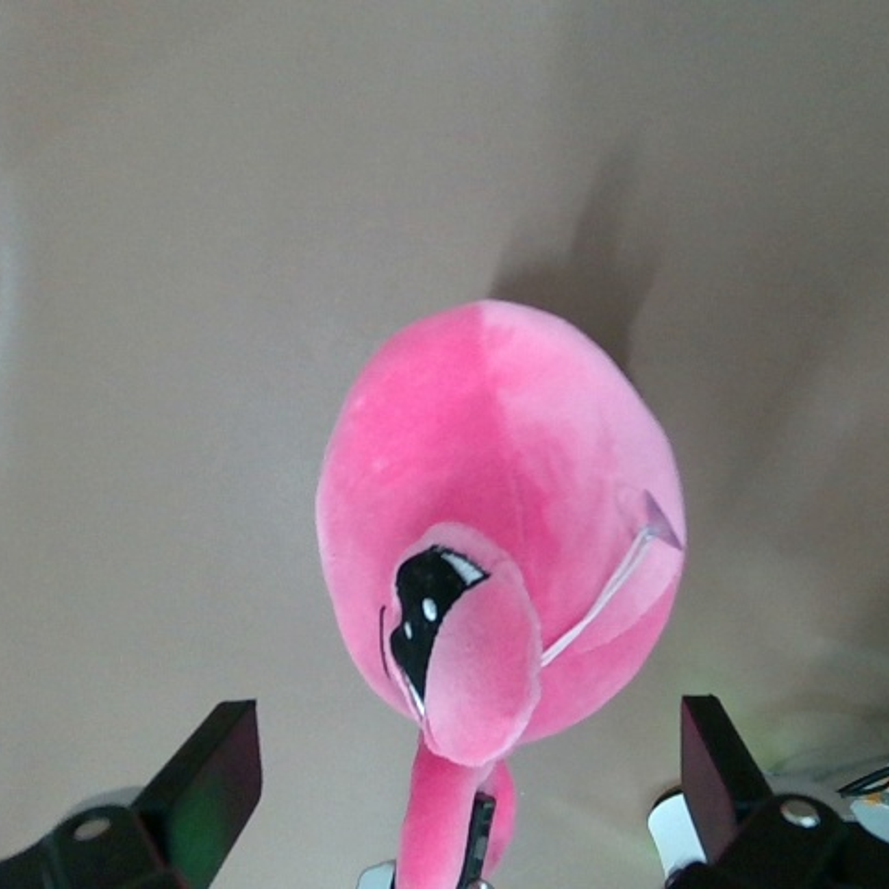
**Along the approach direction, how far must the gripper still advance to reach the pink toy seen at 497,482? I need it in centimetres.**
7

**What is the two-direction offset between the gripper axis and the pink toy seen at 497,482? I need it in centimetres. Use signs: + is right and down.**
(1, -4)

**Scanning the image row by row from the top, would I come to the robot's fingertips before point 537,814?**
Yes.

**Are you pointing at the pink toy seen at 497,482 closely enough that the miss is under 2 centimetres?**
No.

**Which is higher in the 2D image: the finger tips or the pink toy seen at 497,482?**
The pink toy seen at 497,482.

